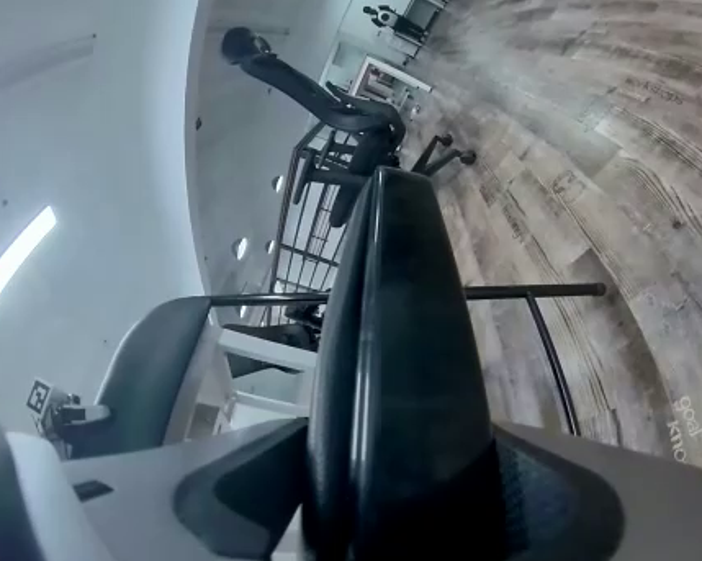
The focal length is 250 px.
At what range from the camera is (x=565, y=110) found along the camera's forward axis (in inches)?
19.53

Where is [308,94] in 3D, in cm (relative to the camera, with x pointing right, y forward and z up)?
(-19.0, 90.4, 76.1)

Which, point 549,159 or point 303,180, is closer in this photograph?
point 549,159

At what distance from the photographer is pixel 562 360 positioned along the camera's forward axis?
1.210 ft

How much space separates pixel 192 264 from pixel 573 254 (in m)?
4.596

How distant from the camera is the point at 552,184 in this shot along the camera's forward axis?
0.512m

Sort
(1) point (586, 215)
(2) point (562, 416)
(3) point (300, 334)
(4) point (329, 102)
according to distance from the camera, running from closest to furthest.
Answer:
(2) point (562, 416) → (1) point (586, 215) → (4) point (329, 102) → (3) point (300, 334)

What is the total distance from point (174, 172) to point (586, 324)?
3.673 meters

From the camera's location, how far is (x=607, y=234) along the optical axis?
0.337 meters

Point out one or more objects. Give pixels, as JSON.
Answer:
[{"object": "seat", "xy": [396, 363]}]

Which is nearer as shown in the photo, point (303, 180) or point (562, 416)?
point (562, 416)

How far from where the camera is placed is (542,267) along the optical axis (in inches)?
19.11

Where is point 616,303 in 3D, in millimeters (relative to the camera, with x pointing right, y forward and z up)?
(464, 294, -31)

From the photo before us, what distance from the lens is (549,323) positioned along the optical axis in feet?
1.406

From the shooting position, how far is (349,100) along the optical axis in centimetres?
97.1

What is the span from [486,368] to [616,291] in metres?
0.367

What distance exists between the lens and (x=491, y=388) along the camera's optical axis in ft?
1.727

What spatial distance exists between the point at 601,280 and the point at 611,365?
0.537 feet
